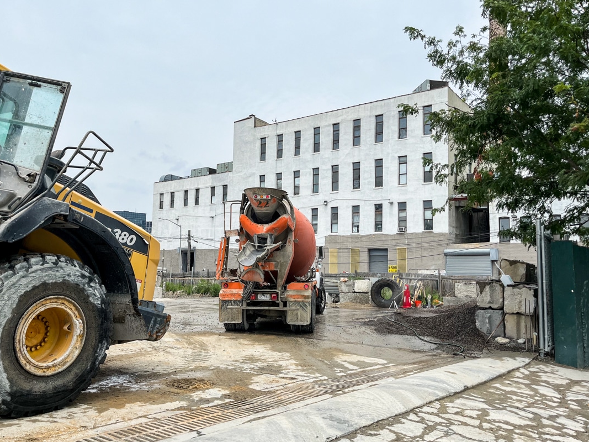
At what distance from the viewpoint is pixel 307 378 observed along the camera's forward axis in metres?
6.51

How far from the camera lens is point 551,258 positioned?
8.22 m

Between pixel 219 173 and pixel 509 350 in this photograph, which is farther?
pixel 219 173

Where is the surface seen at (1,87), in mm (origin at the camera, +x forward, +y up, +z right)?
(4307, 1186, -2607)

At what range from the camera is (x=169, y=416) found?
4421mm

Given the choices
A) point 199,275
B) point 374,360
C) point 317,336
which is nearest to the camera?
point 374,360

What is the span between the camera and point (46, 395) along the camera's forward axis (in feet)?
13.6

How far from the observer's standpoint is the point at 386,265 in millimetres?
40432

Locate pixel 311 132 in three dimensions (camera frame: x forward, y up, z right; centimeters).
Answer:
(4502, 805, 150)

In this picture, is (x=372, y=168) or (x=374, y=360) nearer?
(x=374, y=360)

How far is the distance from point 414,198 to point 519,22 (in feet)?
104

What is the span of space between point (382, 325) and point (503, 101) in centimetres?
755

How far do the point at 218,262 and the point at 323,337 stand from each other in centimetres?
323

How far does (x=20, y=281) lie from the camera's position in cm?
399

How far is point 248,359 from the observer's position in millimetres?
7839

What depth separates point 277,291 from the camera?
36.6 ft

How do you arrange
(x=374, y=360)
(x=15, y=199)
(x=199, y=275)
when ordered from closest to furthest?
(x=15, y=199) → (x=374, y=360) → (x=199, y=275)

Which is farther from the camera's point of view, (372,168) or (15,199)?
(372,168)

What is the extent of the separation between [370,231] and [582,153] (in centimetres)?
3287

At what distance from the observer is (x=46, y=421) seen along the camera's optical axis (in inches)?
160

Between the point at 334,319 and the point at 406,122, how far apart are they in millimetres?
27803

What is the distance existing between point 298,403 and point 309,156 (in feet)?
134

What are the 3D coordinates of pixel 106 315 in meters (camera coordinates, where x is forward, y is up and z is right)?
(4.66, -0.91, -1.80)
